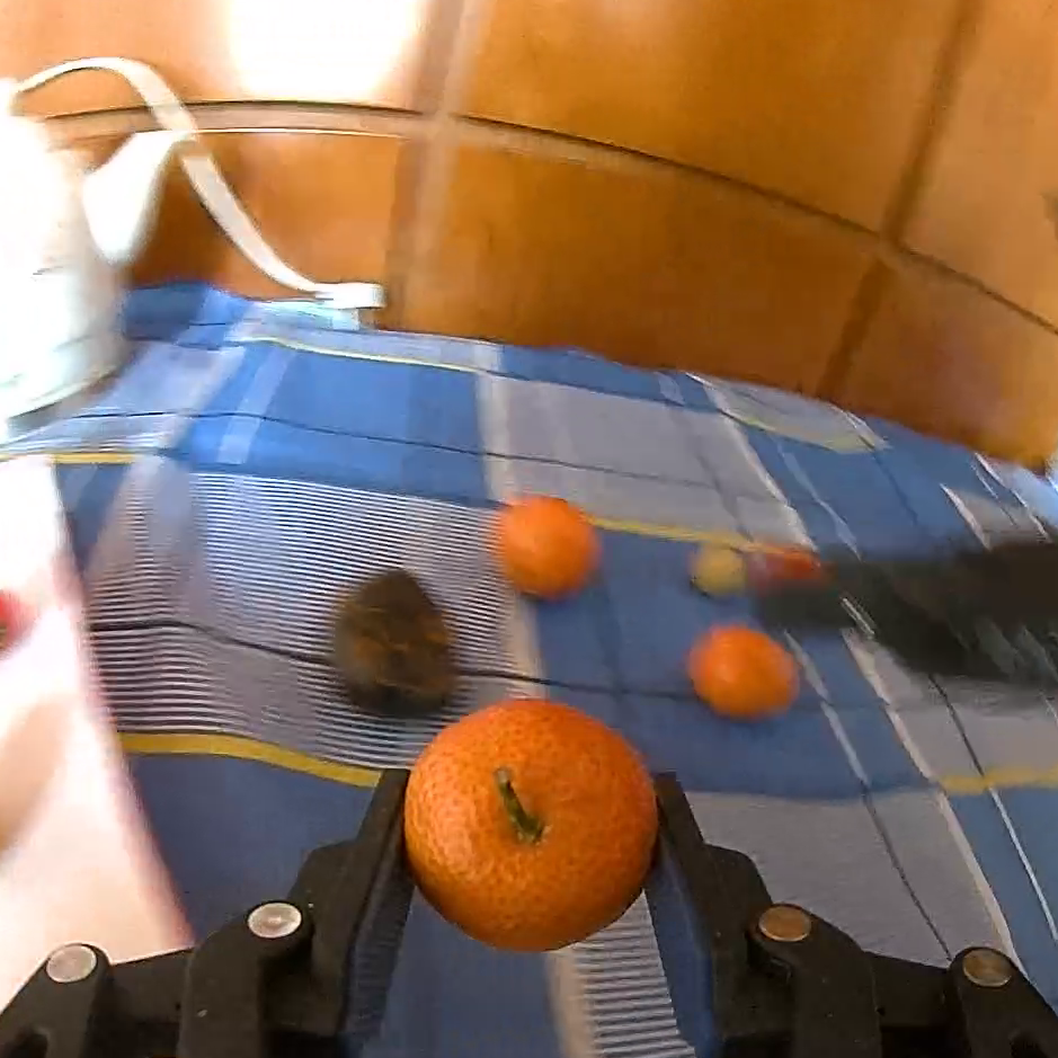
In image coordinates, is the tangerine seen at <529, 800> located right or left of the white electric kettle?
right

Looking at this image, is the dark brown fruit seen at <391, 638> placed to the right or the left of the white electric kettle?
right

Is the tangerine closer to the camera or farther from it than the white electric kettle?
closer

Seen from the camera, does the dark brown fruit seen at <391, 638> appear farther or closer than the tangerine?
farther

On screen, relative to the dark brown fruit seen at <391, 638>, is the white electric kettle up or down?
up

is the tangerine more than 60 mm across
no

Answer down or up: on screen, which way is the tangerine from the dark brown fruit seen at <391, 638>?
down

